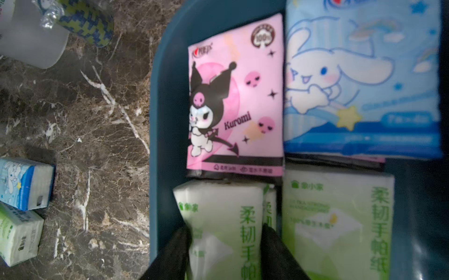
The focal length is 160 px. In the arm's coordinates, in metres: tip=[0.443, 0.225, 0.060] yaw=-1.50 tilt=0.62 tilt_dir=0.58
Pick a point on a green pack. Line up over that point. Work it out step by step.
Green pack: pixel (223, 206)
Spot straight below the gripper: (223, 233)
Error right in the image ≈ 0.008 m
Error up in the image ≈ 0.022 m
Image right, in the arm's axes = (cos(yaw), sin(yaw)) = (cos(-1.50), sin(-1.50)) = (0.071, -0.997)
Image up, in the arm's axes = (-sin(yaw), cos(yaw)) = (0.997, 0.071)
Move = error right * image right + error up * image up = 0.008 * (0.071, -0.997) + 0.022 * (0.997, 0.071) = (0.023, -0.006) m
Goal = tip + move = (0.443, 0.225) + (0.023, -0.006) = (0.466, 0.219) m
Distance to move = sqrt(0.023^2 + (-0.006)^2) = 0.024 m
Lined up to begin with (within 0.02 m)? 0.024 >= 0.02, so no
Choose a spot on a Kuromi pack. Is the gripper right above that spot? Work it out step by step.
Kuromi pack: pixel (234, 97)
Spot straight below the gripper: (223, 233)
Error right in the image ≈ 0.011 m
Error up in the image ≈ 0.072 m
Image right, in the arm's axes = (cos(yaw), sin(yaw)) = (cos(-1.50), sin(-1.50)) = (0.071, -0.997)
Image up, in the arm's axes = (-sin(yaw), cos(yaw)) = (0.997, 0.071)
Move = error right * image right + error up * image up = 0.011 * (0.071, -0.997) + 0.072 * (0.997, 0.071) = (0.073, -0.006) m
Goal = tip + move = (0.443, 0.225) + (0.073, -0.006) = (0.516, 0.219) m
Distance to move = sqrt(0.073^2 + (-0.006)^2) = 0.073 m
Lined up (within 0.02 m)? 0.073 >= 0.02, so no
